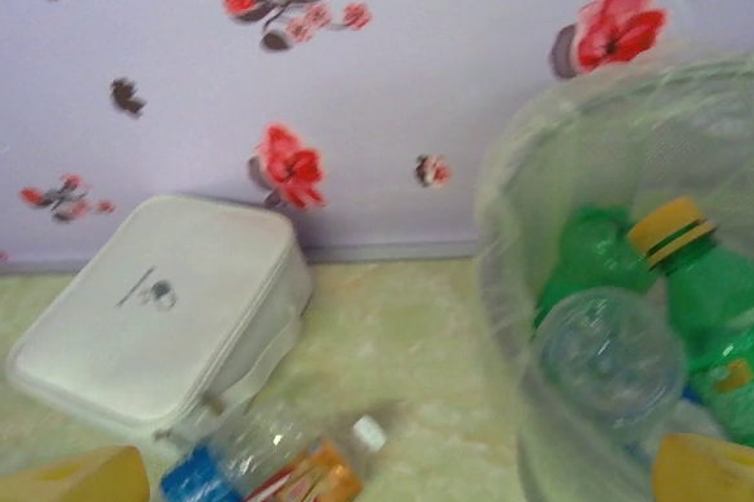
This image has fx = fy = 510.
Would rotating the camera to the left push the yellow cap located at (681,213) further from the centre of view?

yes

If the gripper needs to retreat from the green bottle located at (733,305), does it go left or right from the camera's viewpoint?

left

